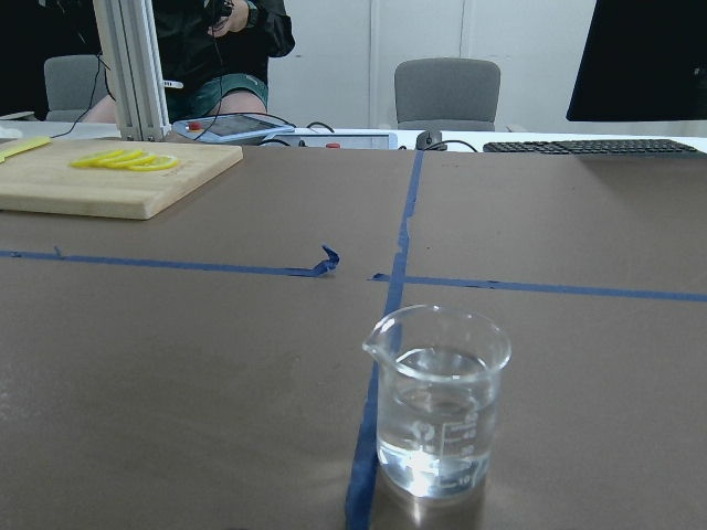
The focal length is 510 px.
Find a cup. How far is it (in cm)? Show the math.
Location: (425, 385)
Endpoints: (378, 391), (495, 414)
Apparent span = √((495 − 378)² + (414 − 391)²) = 119 px
Actual span ≈ 4.6 cm
Depth = focal length × actual span ÷ apparent span = 510 × 4.6 ÷ 119 = 19.7 cm
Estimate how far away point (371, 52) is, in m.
2.479
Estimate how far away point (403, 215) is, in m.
0.487
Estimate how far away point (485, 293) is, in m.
0.350
